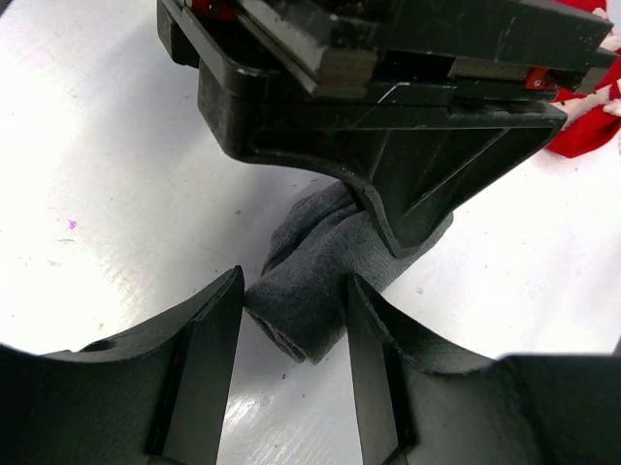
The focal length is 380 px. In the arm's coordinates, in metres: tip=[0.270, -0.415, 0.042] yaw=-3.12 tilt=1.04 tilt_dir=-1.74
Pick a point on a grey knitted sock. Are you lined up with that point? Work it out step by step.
Grey knitted sock: at (326, 241)
Going straight down, the gripper lands at: (294, 280)
Offset right in the image ≈ 0.013 m
Offset up in the image ≈ 0.016 m
Image right, in the arm's axes = (cos(yaw), sin(yaw)) = (cos(-3.12), sin(-3.12)) = (-1.000, -0.022)
Image up, in the arm's axes = (-sin(yaw), cos(yaw)) = (0.022, -1.000)
Move = offset right × image right + offset up × image up = 0.013 × (-1.000, -0.022) + 0.016 × (0.022, -1.000) = (-0.013, -0.016) m
Goal = tip + move = (0.270, -0.415) + (-0.013, -0.016) = (0.257, -0.431) m
Distance to move = √((-0.013)² + (-0.016)²) = 0.021 m
Lined up (within 0.02 m)? 0.021 ≥ 0.02, so no
